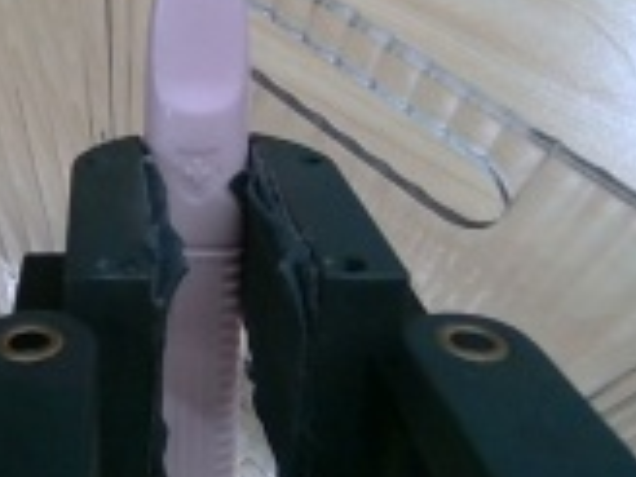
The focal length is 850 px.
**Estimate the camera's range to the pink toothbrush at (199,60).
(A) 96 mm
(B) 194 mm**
A

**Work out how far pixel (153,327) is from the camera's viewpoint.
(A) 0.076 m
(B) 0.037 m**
A

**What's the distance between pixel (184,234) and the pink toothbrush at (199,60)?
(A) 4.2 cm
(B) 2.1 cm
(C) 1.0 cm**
B

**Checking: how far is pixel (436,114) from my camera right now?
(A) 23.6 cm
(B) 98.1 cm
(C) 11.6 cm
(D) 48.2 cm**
C

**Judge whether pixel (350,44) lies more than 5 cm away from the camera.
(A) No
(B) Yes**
B

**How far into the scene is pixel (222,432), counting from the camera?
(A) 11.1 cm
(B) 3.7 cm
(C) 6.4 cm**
A

